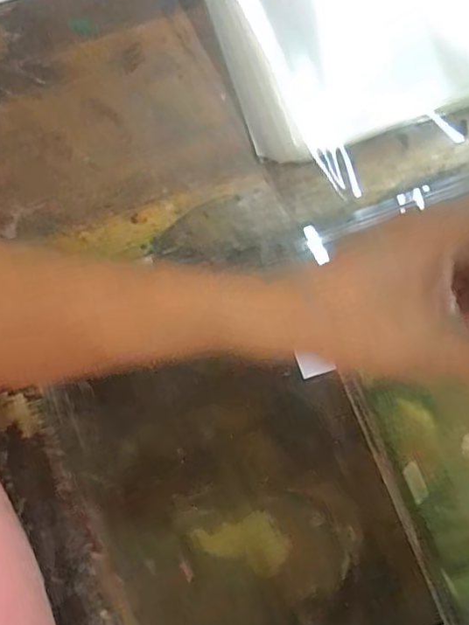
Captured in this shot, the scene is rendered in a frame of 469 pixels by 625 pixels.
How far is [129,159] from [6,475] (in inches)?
10.44

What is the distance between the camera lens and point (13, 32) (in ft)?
1.66

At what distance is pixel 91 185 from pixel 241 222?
126 mm

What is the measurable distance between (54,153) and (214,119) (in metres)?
0.14

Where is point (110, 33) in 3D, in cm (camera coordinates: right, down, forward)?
(-11.1, -24.3, 51.4)

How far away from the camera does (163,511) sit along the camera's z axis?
0.42 meters

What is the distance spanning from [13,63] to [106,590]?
1.410ft

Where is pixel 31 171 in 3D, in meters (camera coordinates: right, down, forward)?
(-0.167, -0.113, 0.469)

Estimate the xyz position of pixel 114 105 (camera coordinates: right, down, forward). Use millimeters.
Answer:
(-104, -175, 497)

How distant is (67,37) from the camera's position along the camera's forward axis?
1.670ft

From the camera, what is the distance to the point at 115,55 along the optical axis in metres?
0.51

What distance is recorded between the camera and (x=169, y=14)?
0.52m

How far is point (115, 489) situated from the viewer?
1.384ft

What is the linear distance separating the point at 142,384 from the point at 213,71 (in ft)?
0.91

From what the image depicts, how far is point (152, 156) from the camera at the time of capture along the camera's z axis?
0.49 metres

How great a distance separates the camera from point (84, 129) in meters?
0.49

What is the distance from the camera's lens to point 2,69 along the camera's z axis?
1.624ft
